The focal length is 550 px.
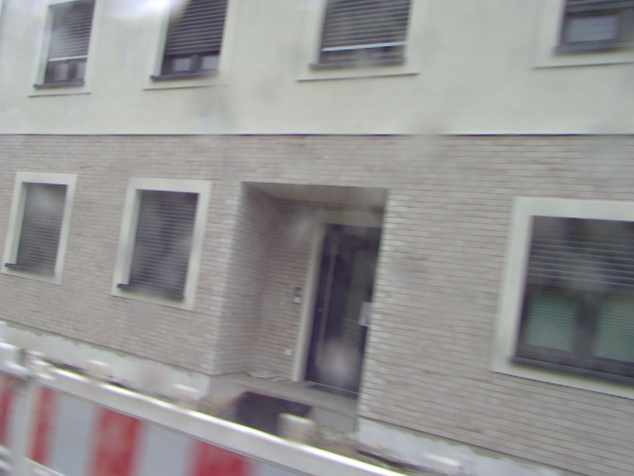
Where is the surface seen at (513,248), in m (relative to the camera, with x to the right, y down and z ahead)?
(1.86, 0.11, 5.62)

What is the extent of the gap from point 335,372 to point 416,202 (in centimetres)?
259

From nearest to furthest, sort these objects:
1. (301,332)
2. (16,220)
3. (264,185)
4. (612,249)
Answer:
(612,249) < (264,185) < (301,332) < (16,220)

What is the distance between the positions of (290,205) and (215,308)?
187 cm

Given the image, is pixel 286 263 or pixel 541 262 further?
pixel 286 263

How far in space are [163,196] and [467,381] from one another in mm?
4501

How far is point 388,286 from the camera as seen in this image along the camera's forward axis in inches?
236

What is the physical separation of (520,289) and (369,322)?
223 cm

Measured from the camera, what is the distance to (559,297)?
567 centimetres

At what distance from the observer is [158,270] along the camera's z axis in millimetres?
7385

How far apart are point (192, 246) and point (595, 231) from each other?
4441mm

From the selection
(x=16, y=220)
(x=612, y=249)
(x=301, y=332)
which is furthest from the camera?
(x=16, y=220)

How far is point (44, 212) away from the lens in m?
8.43

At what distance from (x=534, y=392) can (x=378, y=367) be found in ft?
4.82

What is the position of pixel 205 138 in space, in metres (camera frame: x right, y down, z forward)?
(-1.48, -1.26, 7.22)

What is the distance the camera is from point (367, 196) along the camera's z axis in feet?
22.1

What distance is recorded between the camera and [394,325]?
19.5 ft

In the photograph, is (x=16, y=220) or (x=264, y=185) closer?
(x=264, y=185)

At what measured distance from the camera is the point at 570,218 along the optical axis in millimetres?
5478

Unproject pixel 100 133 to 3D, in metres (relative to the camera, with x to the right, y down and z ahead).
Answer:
(-3.25, -1.51, 8.01)

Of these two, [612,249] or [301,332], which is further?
[301,332]

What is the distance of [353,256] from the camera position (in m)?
7.56

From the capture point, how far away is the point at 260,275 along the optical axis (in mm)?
7625
